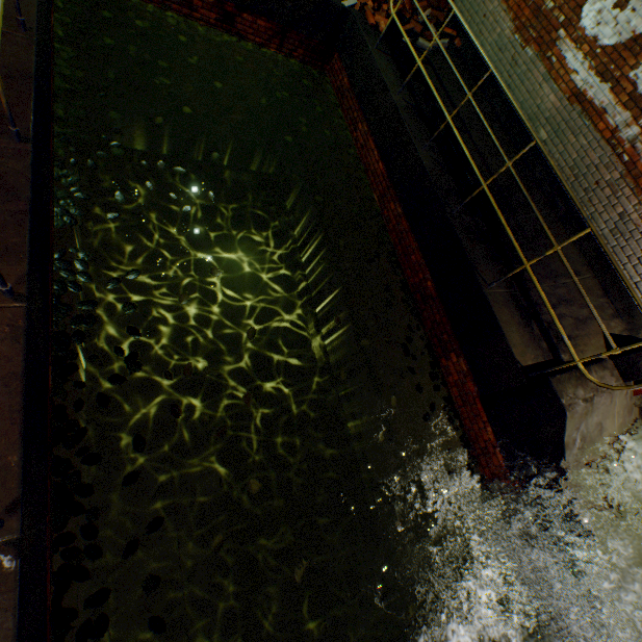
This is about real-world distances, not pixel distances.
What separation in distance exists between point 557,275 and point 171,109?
8.24 metres

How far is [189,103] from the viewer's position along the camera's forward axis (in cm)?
721

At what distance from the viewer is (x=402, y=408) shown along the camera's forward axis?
5990 millimetres

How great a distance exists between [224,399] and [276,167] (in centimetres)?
653

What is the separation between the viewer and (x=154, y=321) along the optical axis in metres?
7.04

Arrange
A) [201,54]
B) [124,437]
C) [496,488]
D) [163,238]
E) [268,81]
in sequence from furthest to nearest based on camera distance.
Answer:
[163,238] > [268,81] > [201,54] > [124,437] > [496,488]

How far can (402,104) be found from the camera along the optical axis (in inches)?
222

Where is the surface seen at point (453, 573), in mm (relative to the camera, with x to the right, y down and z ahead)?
(2162, 4140, 5503)

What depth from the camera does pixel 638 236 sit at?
479 centimetres

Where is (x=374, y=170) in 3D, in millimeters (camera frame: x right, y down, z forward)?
(994, -2841, 6214)

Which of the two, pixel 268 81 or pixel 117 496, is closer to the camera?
pixel 117 496

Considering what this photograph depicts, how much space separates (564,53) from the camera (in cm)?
539

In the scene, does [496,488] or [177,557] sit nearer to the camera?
[496,488]

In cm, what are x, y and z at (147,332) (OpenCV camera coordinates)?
(-357, 23, 685)

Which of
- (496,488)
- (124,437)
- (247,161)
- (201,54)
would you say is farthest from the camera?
(247,161)

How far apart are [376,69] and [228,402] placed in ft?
23.3

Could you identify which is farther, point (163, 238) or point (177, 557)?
point (163, 238)

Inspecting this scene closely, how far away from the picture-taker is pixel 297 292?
339 inches

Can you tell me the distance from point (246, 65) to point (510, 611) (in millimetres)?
10422

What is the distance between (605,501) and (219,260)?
8.44 meters

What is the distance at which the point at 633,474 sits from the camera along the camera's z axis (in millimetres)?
4396

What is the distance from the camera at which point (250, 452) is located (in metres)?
7.10

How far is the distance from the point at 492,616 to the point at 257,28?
10.6m
